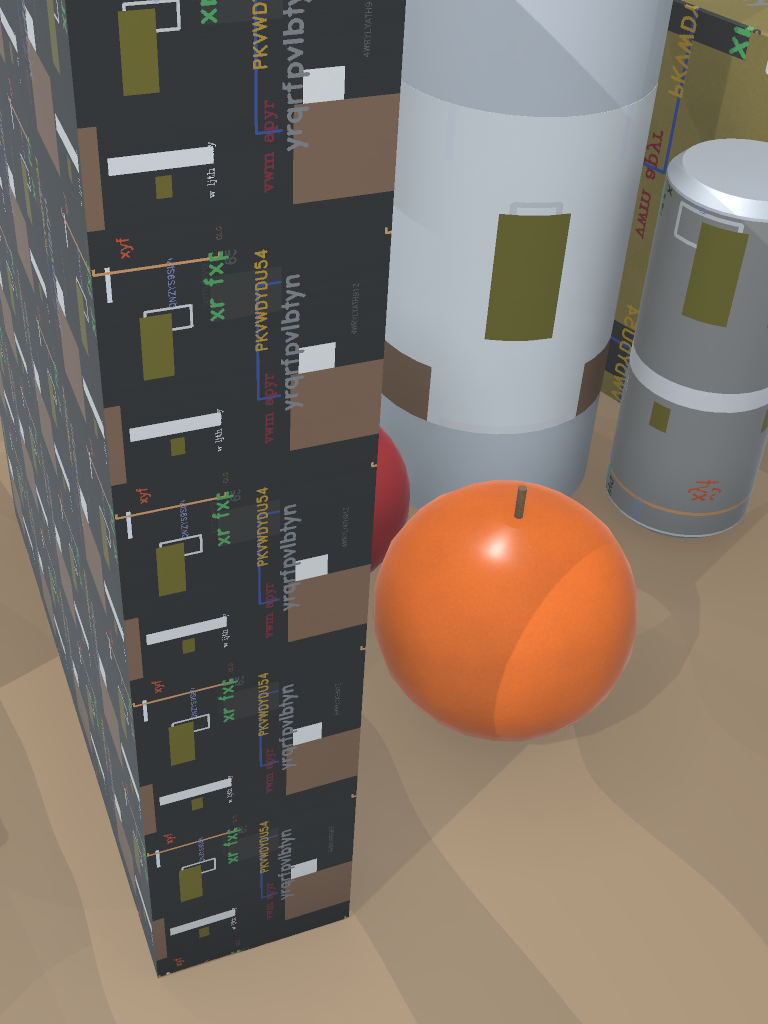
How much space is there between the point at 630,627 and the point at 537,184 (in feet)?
0.45

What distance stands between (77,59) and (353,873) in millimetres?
247

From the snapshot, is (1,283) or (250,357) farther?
(1,283)

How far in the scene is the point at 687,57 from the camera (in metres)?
0.47

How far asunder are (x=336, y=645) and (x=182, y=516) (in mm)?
55

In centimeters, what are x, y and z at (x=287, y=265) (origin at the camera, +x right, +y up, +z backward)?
(-1.6, 4.2, -23.1)

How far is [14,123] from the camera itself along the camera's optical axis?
268mm

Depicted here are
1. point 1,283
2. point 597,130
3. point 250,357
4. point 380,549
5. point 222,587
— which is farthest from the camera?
point 380,549

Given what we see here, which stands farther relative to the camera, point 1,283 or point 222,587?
point 1,283

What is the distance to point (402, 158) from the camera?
0.43m

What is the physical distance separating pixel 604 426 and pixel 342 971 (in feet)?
0.88

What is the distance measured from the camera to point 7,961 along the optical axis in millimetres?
349

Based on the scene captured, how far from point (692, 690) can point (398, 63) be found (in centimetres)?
27.3

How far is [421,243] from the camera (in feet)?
1.43

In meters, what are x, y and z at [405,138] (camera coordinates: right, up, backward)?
(0.007, 0.116, -0.422)

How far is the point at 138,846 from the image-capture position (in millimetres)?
326

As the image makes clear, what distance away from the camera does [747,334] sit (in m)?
0.44

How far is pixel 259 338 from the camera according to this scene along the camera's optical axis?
0.24 m

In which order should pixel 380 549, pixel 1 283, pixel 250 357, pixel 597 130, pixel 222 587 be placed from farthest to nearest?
1. pixel 380 549
2. pixel 597 130
3. pixel 1 283
4. pixel 222 587
5. pixel 250 357

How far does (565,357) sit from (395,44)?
0.829 ft

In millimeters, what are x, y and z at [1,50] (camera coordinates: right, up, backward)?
(-74, 90, -264)

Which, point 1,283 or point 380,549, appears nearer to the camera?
point 1,283

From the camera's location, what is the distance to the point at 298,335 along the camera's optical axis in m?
0.24
